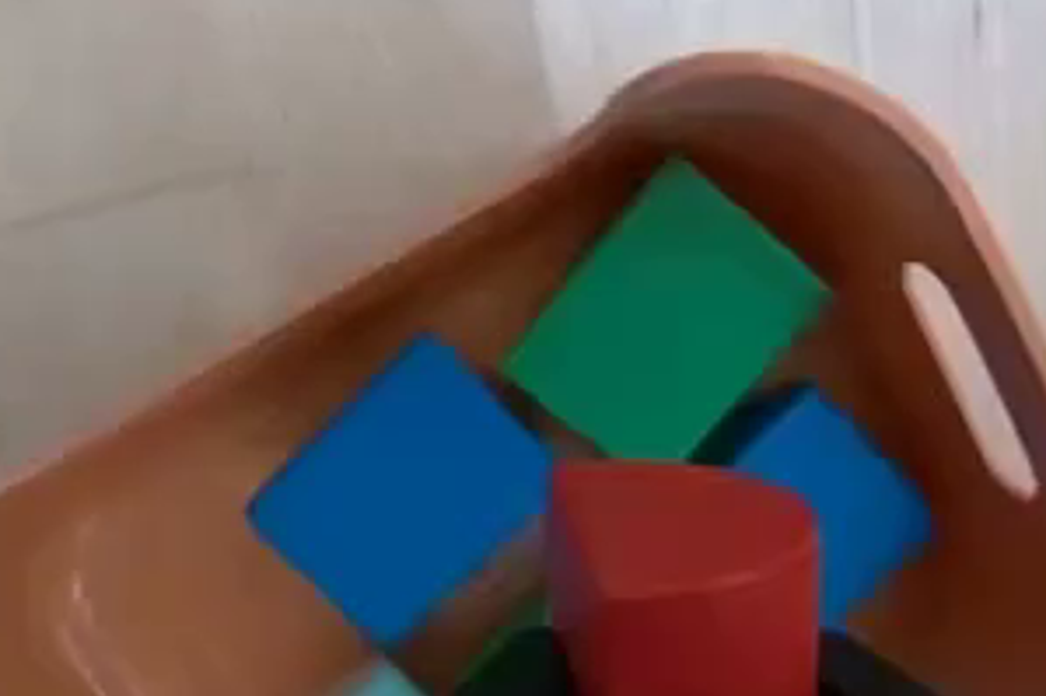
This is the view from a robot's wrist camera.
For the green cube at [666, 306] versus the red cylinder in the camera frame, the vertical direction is up.
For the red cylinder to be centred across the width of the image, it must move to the left.
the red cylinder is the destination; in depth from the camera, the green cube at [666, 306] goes closer
